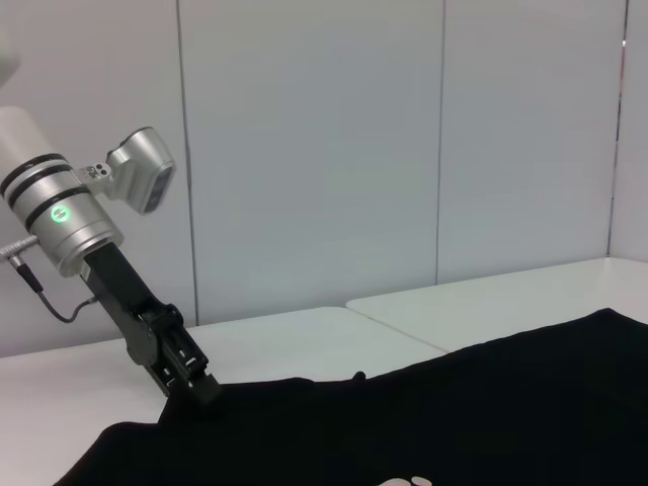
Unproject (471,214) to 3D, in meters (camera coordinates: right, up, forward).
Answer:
(0.231, 0.050, 1.002)

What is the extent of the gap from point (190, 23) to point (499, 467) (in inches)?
23.56

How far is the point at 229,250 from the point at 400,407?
0.37 m

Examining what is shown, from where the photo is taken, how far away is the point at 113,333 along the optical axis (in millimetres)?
759

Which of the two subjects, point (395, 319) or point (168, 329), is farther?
point (395, 319)

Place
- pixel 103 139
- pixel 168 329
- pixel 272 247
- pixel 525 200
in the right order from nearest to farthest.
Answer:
pixel 168 329 → pixel 103 139 → pixel 272 247 → pixel 525 200

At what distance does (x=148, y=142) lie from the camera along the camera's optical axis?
1.785 ft

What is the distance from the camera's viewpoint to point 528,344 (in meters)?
0.70

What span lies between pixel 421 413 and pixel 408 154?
0.49m

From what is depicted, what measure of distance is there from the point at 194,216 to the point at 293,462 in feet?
1.39

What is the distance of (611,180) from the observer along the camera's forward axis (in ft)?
3.74

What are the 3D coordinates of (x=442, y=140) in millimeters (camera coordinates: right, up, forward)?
(175, 162, 950)

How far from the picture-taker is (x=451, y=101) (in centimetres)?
94.4

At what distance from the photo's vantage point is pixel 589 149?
43.29 inches

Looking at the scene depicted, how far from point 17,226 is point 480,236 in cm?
68.3

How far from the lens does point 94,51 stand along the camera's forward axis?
70.2 centimetres

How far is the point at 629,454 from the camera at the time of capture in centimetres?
45.7

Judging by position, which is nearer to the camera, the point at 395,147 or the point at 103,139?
the point at 103,139

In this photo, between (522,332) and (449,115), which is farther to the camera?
(449,115)

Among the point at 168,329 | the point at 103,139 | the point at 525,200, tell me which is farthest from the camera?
the point at 525,200

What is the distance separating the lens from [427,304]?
876 millimetres

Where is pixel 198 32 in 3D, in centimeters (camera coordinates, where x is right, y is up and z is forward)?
(-15.9, 25.8, 75.2)

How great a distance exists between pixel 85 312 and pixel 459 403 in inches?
18.04
